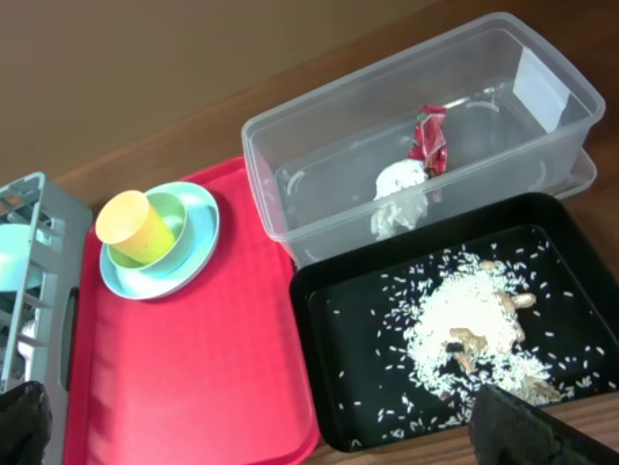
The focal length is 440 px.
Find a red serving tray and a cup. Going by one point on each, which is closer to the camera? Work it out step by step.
Red serving tray: at (193, 414), depth: about 46.7 cm
Cup: at (133, 231), depth: about 51.5 cm
Depths: 46.7 < 51.5
Closer: red serving tray
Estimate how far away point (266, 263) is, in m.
0.533
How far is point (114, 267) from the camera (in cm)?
59.9
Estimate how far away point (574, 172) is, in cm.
44.4
